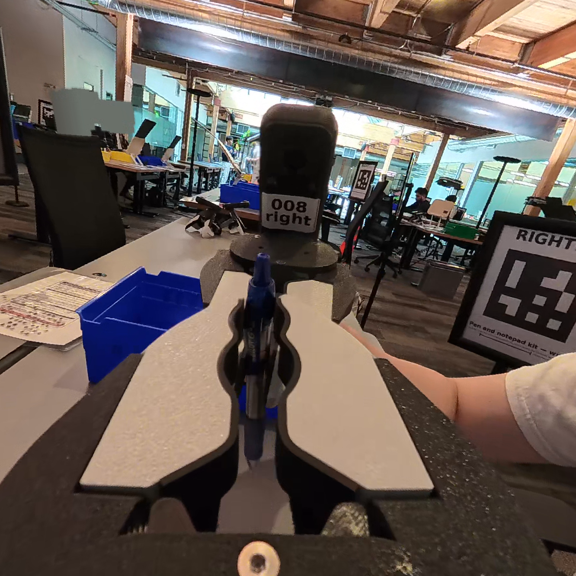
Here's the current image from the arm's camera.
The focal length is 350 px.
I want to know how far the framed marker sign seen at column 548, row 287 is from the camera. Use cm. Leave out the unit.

73.2

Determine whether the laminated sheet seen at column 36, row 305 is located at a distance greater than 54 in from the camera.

Nope.

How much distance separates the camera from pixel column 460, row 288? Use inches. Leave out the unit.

196.2

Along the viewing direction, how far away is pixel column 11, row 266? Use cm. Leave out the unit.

242.4

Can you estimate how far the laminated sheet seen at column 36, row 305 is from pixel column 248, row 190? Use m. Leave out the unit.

1.650

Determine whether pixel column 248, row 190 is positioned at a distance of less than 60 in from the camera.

Nope.

